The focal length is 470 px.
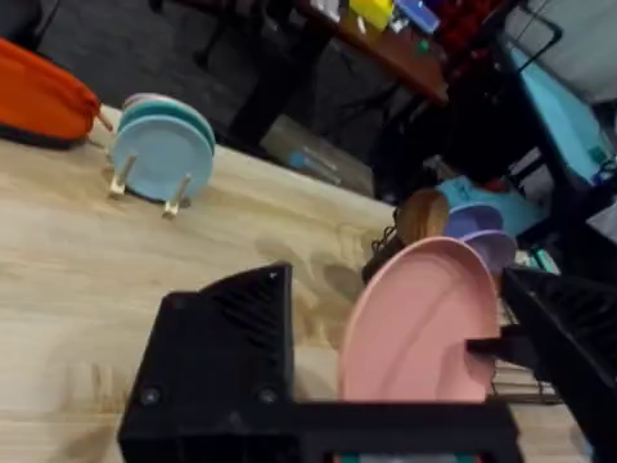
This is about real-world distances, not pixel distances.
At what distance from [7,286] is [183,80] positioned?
1912mm

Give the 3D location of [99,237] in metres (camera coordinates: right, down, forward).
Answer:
(-0.236, 0.007, 0.523)

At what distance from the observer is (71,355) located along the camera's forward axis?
0.44 meters

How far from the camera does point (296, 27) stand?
299.0cm

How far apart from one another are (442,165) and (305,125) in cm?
81.7

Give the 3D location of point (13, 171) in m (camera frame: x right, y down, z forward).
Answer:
(-0.325, -0.066, 0.508)

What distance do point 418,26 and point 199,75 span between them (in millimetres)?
1033

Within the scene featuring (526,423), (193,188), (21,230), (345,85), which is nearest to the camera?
(21,230)

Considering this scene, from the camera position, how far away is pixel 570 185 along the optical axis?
1710 millimetres

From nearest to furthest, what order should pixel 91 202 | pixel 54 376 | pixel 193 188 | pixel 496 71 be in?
pixel 54 376 → pixel 91 202 → pixel 193 188 → pixel 496 71

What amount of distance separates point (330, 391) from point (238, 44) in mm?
2415

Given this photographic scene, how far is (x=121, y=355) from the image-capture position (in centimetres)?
46.4

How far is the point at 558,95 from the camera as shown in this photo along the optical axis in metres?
2.35

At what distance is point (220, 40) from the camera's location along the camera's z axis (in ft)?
8.29

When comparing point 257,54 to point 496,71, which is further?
point 257,54

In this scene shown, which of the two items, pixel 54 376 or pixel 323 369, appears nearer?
pixel 54 376

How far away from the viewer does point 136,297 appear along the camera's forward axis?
507mm

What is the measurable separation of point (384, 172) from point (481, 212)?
78.91 inches

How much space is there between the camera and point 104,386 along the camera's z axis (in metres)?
0.44

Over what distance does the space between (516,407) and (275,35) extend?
261.9cm

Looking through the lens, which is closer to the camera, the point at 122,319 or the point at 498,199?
the point at 122,319

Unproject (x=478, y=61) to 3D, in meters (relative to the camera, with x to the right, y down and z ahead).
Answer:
(0.898, -0.899, 2.505)

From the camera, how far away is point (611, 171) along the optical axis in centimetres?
179.9
